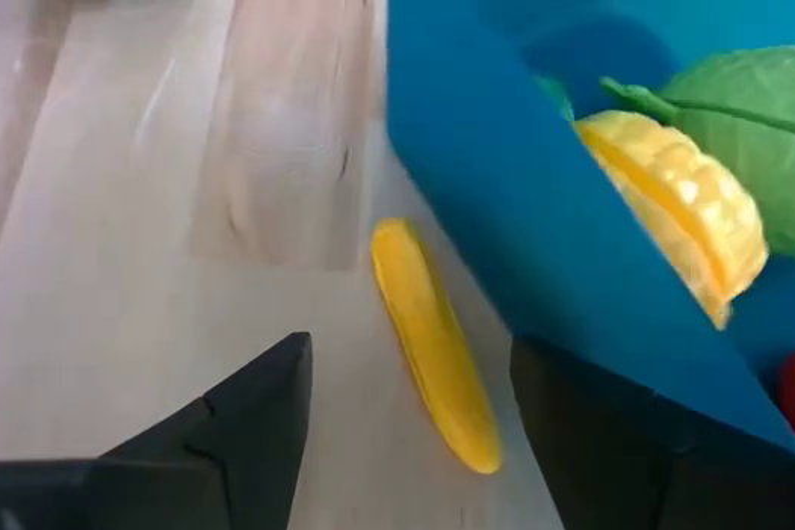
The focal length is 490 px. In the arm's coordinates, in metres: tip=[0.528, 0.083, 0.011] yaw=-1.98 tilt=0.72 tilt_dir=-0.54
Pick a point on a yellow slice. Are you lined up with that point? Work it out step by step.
Yellow slice: at (416, 301)
Where the gripper would land, going straight down: (421, 359)
Offset right in the image ≈ -0.002 m
Offset up in the image ≈ 0.014 m
Image right, in the arm's axes = (cos(yaw), sin(yaw)) = (cos(-1.98), sin(-1.98)) = (-0.398, -0.917)
Image up, in the arm's axes = (-sin(yaw), cos(yaw)) = (0.917, -0.398)
Move = offset right · image right + offset up · image up = -0.002 · (-0.398, -0.917) + 0.014 · (0.917, -0.398) = (0.014, -0.004) m
New position = tip + move = (0.528, 0.083) + (0.014, -0.004) = (0.542, 0.079) m
Length of the move = √(0.014² + (-0.004)²) = 0.015 m
Lined up (within 0.02 m)? 0.015 < 0.02, so yes
